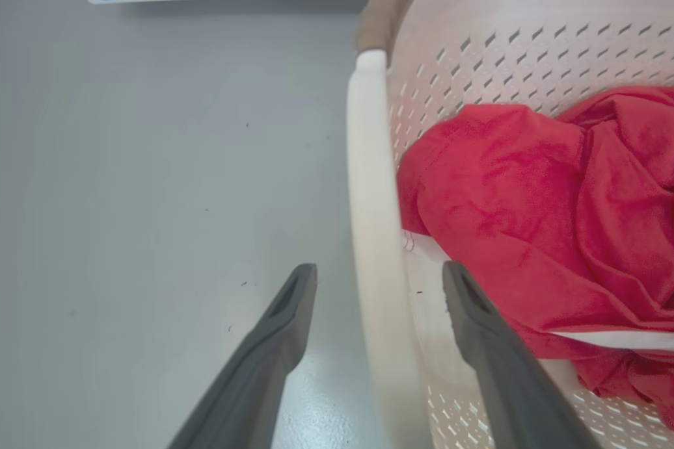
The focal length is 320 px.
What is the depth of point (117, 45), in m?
0.246
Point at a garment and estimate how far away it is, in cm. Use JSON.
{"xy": [613, 212], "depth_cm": 18.1}
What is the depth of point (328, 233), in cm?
23.1
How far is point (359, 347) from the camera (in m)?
0.223
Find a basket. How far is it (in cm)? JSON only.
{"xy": [538, 52], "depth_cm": 16.6}
